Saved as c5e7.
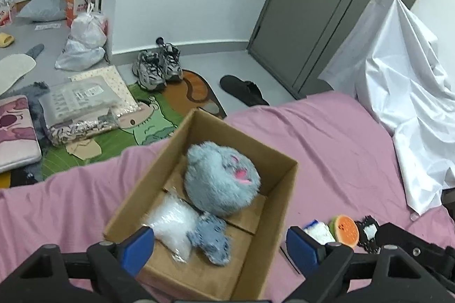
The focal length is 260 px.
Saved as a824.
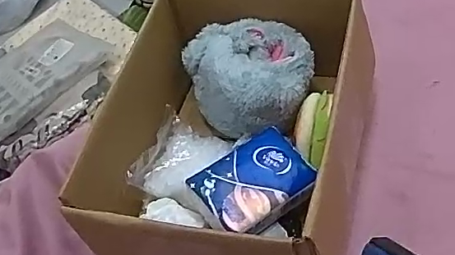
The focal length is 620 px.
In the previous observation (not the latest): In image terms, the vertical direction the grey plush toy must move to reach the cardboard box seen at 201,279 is down.
